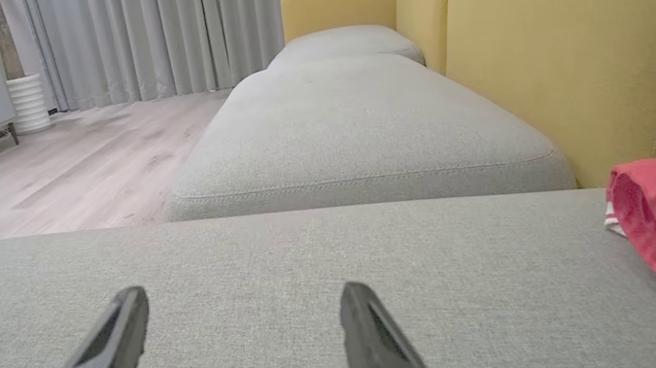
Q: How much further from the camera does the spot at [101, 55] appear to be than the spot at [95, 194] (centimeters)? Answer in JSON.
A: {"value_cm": 199.5}
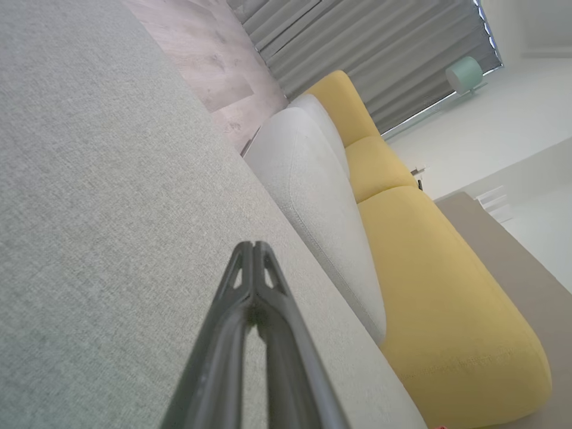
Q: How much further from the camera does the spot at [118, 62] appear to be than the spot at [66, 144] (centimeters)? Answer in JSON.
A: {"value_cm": 8.8}
